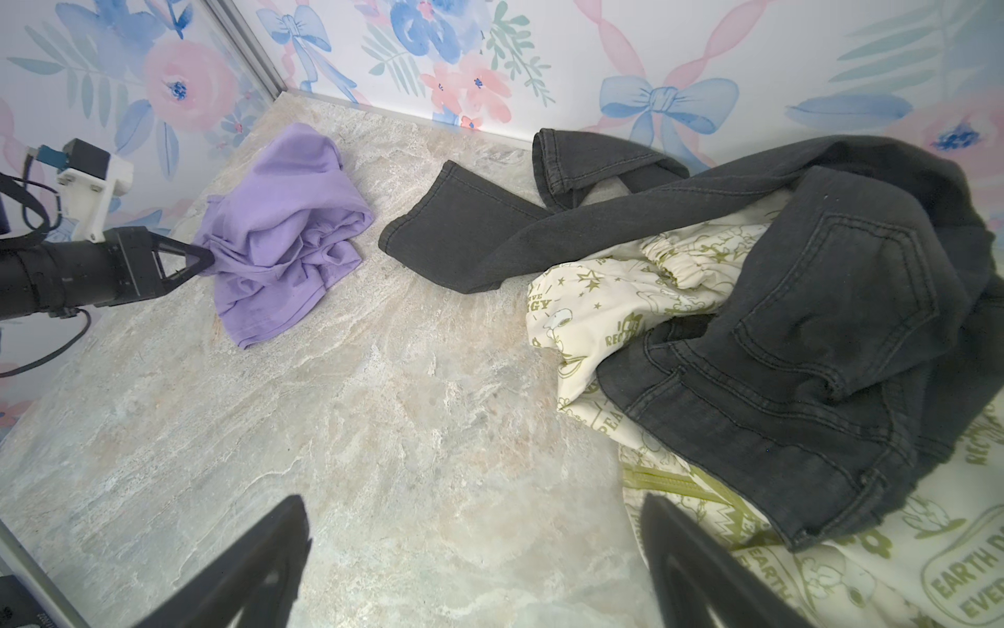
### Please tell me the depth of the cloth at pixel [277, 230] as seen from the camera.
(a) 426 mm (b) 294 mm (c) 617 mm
(a) 426 mm

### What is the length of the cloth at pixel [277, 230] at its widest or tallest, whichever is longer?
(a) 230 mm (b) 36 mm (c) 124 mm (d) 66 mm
(a) 230 mm

